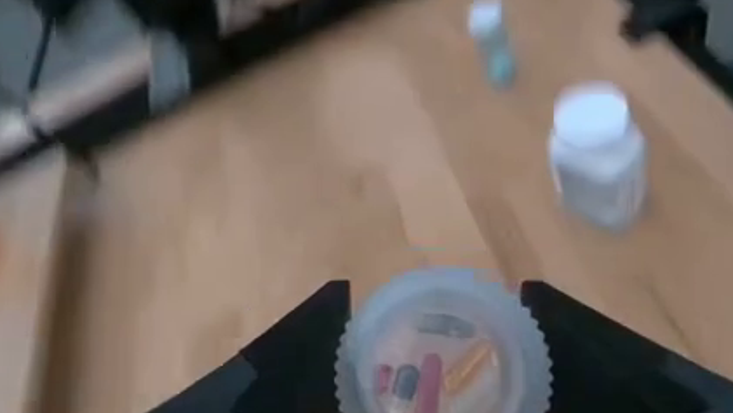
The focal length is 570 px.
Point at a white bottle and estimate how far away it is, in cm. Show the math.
Pixel: (596, 142)
Edge pixels: (551, 155), (645, 155)
Span in the image = 645 − 551 = 94 px
True span ≈ 4.9 cm
Distance from the camera = focal length × true span ÷ span in the image = 570 × 4.9 ÷ 94 = 29.7 cm
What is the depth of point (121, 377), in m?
0.433
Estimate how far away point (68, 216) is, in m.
0.504
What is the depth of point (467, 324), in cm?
7.6
